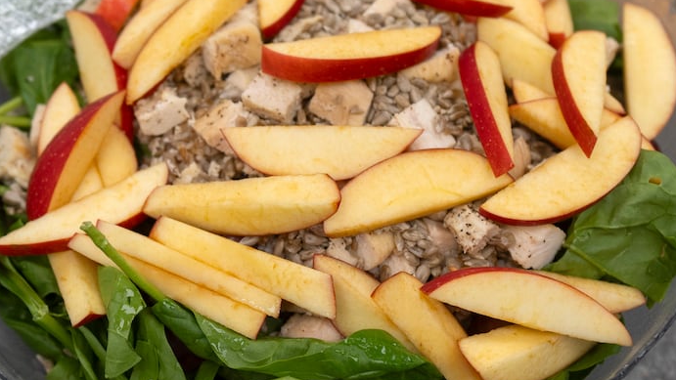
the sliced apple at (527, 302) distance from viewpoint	13.7 in
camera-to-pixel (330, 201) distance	14.2 in
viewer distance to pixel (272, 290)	14.1 in
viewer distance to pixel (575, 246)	14.5 in
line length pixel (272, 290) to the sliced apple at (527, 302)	3.0 in
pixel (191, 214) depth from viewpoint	14.5 in
